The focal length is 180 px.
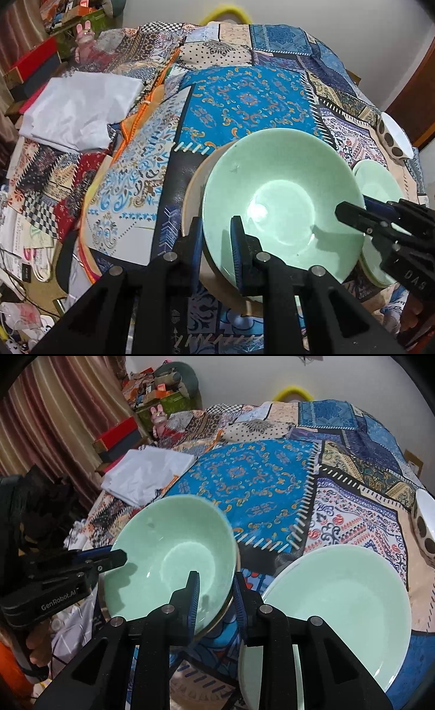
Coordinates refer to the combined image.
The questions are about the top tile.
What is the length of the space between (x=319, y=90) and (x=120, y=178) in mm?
381

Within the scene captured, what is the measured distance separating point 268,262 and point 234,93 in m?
0.26

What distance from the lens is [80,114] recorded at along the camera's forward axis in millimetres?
389

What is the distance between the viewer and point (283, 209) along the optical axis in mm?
162

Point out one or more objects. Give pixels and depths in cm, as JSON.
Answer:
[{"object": "tan plate", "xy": [195, 192], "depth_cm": 13.9}, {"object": "green bowl", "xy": [279, 198], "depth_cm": 16.5}]

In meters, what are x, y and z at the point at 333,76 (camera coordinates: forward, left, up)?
(0.454, -0.398, 0.345)

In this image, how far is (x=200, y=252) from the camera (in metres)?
0.09

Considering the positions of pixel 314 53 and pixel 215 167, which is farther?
pixel 314 53

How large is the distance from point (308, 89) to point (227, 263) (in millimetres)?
342

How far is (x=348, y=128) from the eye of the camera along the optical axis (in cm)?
28.0

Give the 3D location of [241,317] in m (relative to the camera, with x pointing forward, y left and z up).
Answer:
(0.132, -0.022, -0.132)

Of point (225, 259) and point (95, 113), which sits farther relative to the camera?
point (95, 113)

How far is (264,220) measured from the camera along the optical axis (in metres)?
0.16

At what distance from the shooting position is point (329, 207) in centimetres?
15.2

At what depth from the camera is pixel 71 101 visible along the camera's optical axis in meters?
0.38

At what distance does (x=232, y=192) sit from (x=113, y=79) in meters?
0.51

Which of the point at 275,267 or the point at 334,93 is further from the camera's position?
the point at 334,93

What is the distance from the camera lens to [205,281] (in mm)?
104
